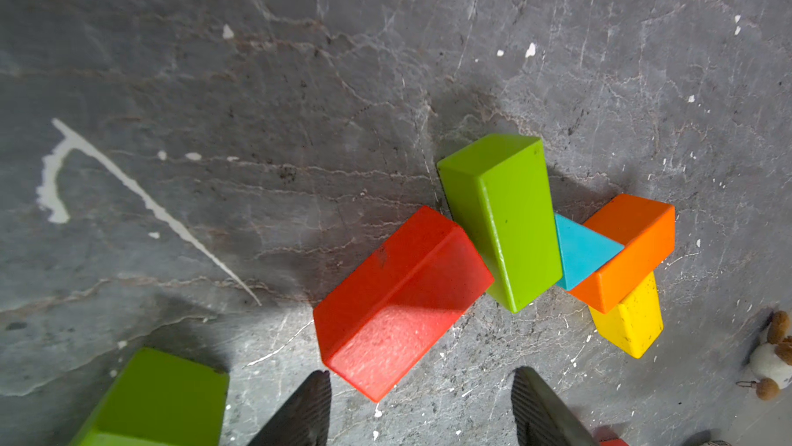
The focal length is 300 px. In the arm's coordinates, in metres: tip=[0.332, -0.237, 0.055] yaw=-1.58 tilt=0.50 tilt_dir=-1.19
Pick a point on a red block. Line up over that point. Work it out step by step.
Red block: pixel (385, 315)
Going straight down, the gripper lands at: (408, 370)
Offset right in the picture ≈ -0.008 m
Offset up in the picture ≈ 0.023 m
Picture right, in the arm's axes = (cos(yaw), sin(yaw)) = (cos(-1.58), sin(-1.58)) = (-0.009, -1.000)
Picture up, in the arm's axes = (-sin(yaw), cos(yaw)) = (1.000, -0.009)
Move = offset right × picture right + offset up × picture up = -0.008 × (-0.009, -1.000) + 0.023 × (1.000, -0.009) = (0.023, 0.008) m
Target = tip + move = (0.332, -0.237) + (0.023, 0.008) = (0.355, -0.229) m
Distance to move = √(0.023² + 0.008²) = 0.024 m
Lined up before the move (within 0.02 m)? 0.024 ≥ 0.02, so no
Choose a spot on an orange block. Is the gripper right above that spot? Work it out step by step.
Orange block: pixel (635, 219)
Going straight down, the gripper lands at: (408, 370)
Offset right in the picture ≈ 0.133 m
Offset up in the picture ≈ 0.034 m
Picture right, in the arm's axes = (cos(yaw), sin(yaw)) = (cos(-1.58), sin(-1.58)) = (-0.009, -1.000)
Picture up, in the arm's axes = (-sin(yaw), cos(yaw)) = (1.000, -0.009)
Move = offset right × picture right + offset up × picture up = 0.133 × (-0.009, -1.000) + 0.034 × (1.000, -0.009) = (0.033, -0.133) m
Target = tip + move = (0.332, -0.237) + (0.033, -0.133) = (0.365, -0.370) m
Distance to move = √(0.033² + (-0.133)²) = 0.137 m
Lined up (within 0.02 m)? 0.137 ≥ 0.02, so no
